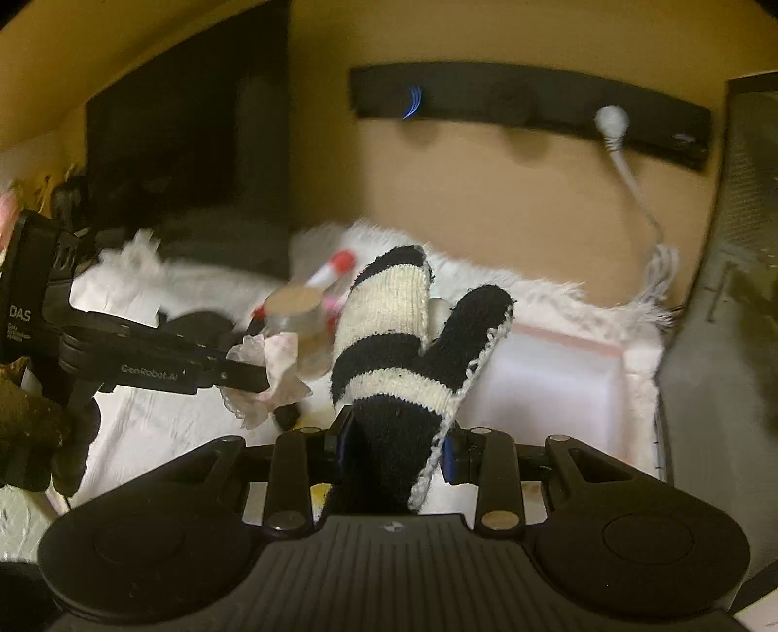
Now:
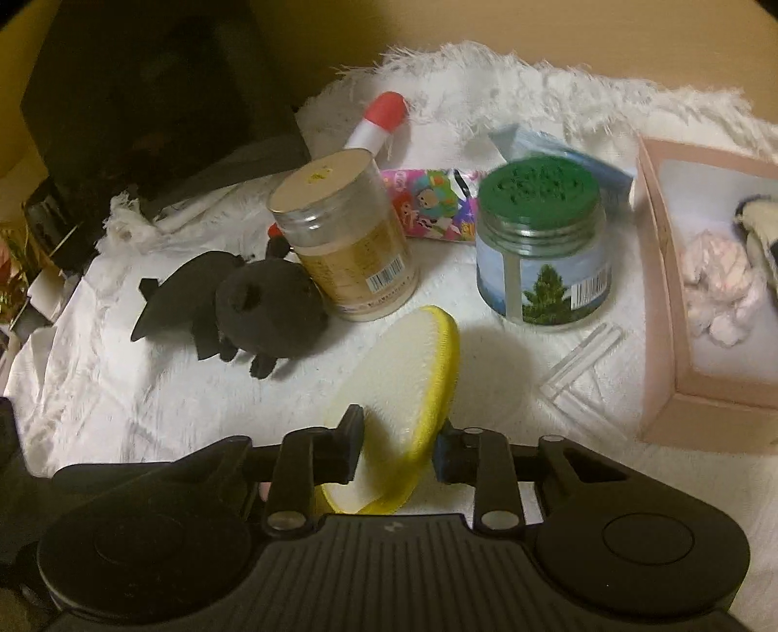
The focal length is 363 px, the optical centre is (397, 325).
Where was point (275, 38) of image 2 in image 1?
[292, 175]
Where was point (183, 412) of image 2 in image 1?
[174, 404]
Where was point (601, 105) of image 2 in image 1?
[471, 288]
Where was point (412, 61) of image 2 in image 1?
[369, 232]
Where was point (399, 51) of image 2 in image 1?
[364, 221]
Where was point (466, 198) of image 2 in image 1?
hidden
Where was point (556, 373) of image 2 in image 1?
hidden
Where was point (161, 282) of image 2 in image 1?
[171, 317]
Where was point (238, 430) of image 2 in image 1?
[212, 421]
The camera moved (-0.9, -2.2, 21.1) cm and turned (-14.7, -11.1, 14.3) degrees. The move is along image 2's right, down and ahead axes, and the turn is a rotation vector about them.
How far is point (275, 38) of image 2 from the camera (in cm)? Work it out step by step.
In image 1: (292, 175)
Lens distortion: too large to triangulate
Depth ≈ 29.9 cm
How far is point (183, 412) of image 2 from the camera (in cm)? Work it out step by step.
In image 1: (174, 404)
Lens distortion: too large to triangulate
Depth ≈ 25.8 cm
